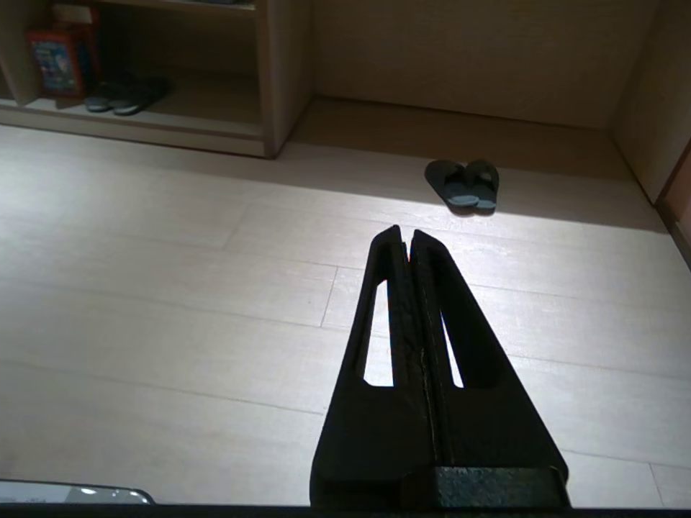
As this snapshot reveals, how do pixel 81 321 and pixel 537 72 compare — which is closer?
pixel 81 321

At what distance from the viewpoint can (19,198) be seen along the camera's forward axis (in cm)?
127.9

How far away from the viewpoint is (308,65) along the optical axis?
171.7cm

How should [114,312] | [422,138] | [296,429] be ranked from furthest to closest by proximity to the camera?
[422,138] → [114,312] → [296,429]

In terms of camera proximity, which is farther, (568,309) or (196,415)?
(568,309)

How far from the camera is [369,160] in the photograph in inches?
58.99

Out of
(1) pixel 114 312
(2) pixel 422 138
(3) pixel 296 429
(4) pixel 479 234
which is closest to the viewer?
(3) pixel 296 429

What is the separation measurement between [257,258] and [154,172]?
508mm

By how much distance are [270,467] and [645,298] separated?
0.93 m

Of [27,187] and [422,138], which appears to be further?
[422,138]

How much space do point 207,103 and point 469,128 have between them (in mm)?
941

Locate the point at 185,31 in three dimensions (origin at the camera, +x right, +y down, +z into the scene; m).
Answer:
(-0.600, -0.857, 1.770)

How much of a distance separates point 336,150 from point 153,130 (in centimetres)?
57.8

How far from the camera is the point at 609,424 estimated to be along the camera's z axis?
2.686 ft

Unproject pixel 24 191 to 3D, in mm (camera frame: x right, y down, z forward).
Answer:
(-872, -185, 1302)

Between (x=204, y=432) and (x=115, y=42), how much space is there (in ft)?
5.13

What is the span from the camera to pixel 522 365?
0.91 m

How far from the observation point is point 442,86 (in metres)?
1.75

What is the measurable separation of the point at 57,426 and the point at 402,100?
1.54 metres

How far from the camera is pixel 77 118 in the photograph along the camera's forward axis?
151.4 cm

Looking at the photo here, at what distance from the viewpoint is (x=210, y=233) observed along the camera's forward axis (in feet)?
3.93

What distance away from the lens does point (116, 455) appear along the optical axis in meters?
0.76

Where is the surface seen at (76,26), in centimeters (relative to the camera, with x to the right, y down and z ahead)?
(-87.3, -75.6, 154.7)
